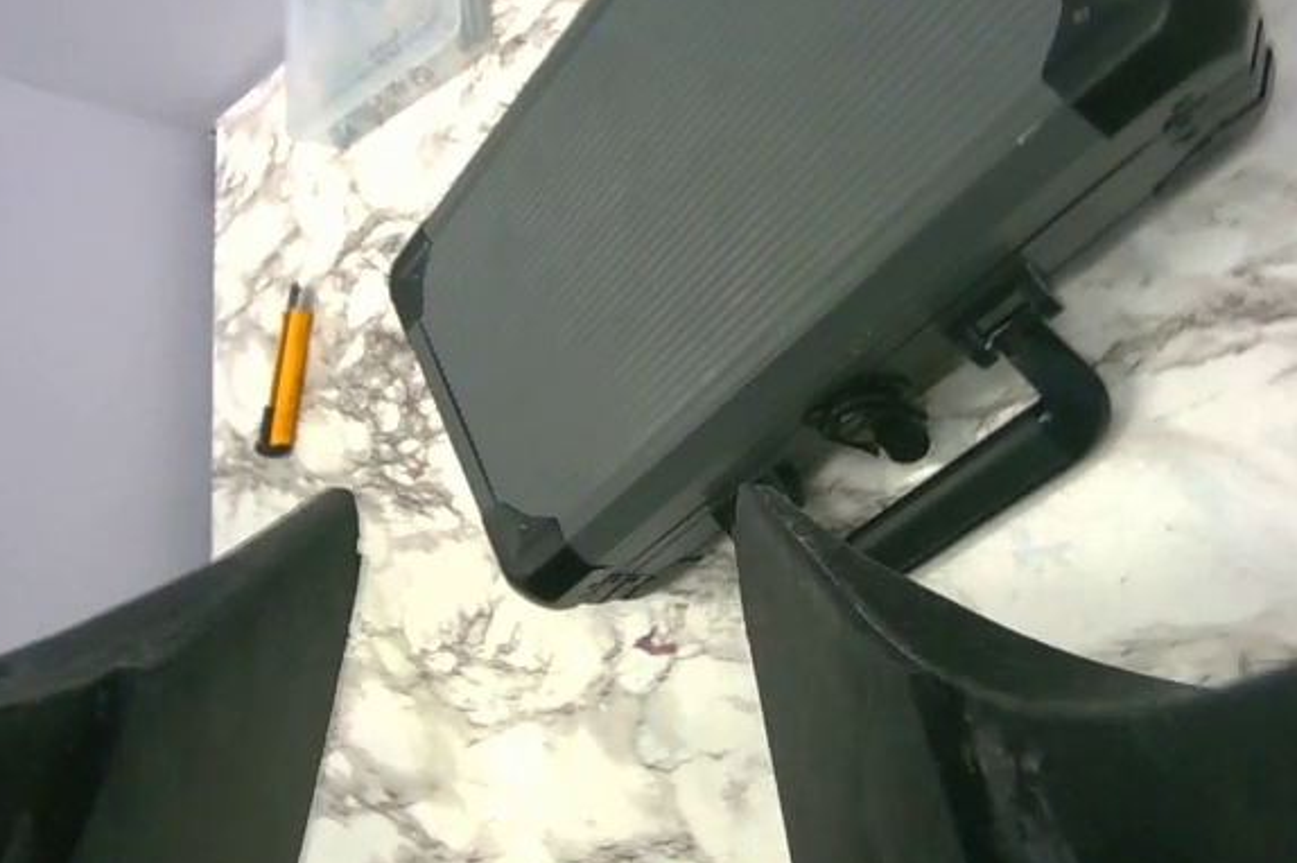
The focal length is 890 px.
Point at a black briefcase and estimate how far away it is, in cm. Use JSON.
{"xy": [873, 80], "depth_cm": 28.5}
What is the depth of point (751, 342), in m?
0.31
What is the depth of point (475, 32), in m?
0.58
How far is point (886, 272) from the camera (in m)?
0.28
